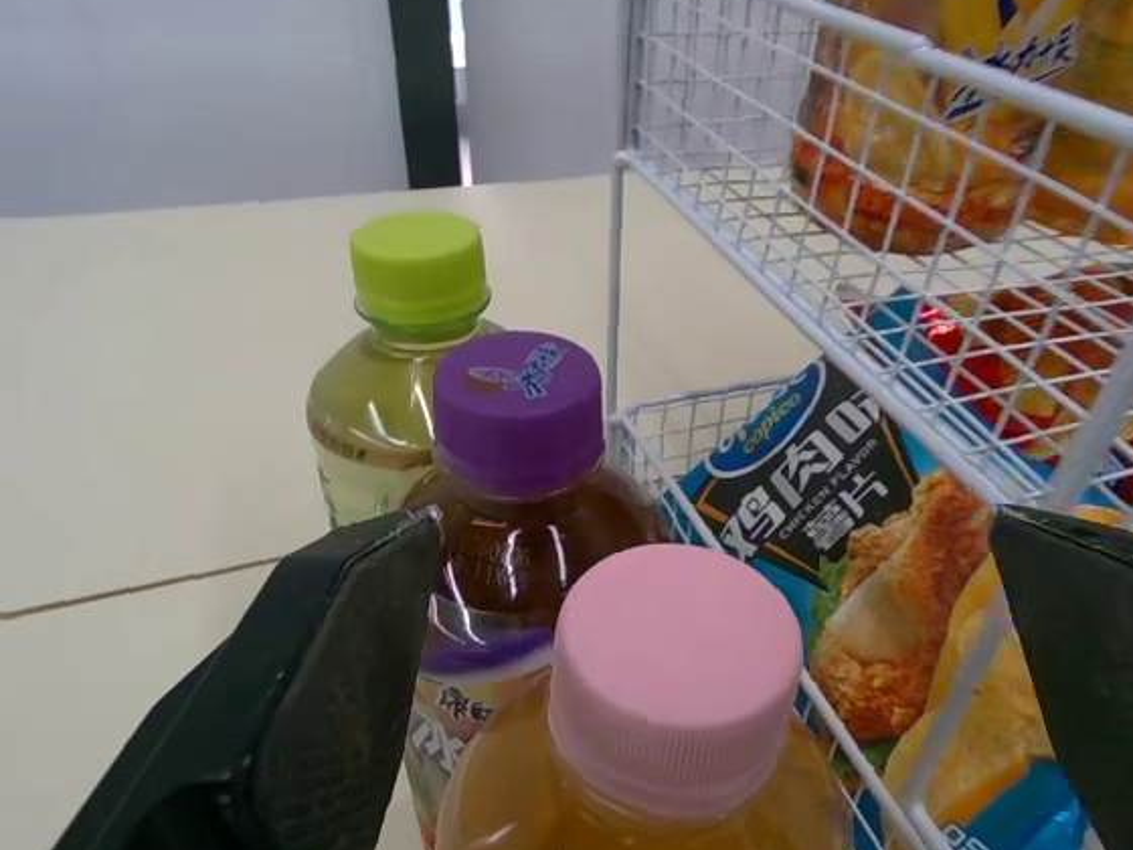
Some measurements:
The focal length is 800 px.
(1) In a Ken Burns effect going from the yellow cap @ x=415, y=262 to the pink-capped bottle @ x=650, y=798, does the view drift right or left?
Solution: Right
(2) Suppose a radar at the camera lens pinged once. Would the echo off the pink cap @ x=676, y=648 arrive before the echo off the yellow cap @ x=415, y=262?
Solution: Yes
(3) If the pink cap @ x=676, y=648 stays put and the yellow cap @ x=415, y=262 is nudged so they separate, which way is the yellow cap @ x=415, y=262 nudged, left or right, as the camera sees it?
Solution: Left
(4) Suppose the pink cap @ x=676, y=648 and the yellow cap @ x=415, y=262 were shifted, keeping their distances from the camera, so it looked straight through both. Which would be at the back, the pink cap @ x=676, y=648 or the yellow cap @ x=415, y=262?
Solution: The yellow cap
